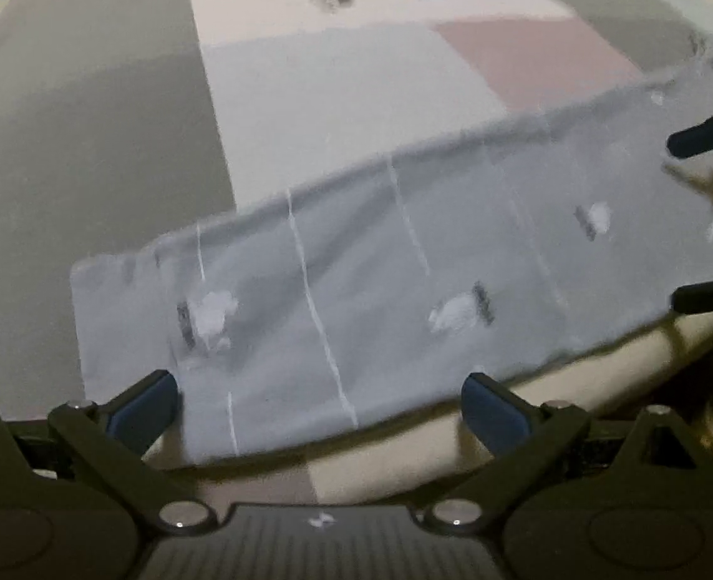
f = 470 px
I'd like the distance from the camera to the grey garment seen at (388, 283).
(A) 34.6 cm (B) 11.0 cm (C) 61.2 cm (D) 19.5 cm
(D)

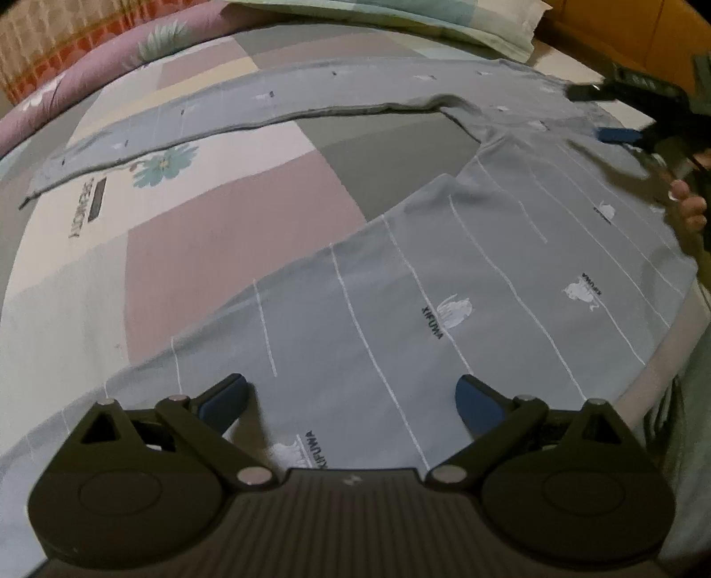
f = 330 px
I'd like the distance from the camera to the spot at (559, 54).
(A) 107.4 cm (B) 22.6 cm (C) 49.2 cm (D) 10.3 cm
(C)

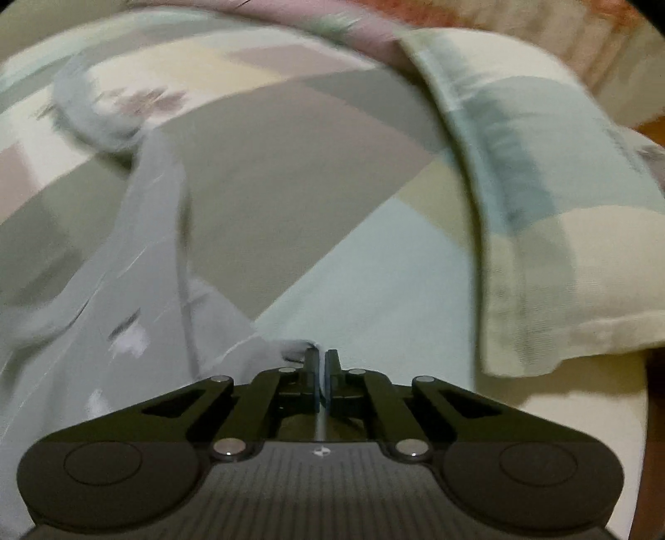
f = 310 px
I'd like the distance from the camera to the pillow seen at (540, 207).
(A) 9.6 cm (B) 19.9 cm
(B)

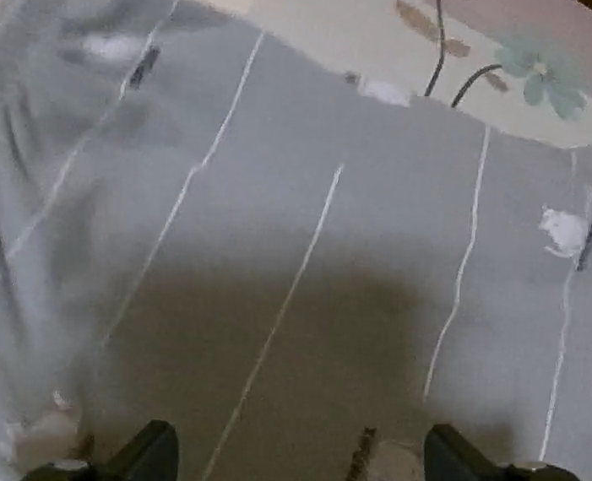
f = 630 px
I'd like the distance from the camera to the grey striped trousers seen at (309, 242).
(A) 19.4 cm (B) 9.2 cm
(A)

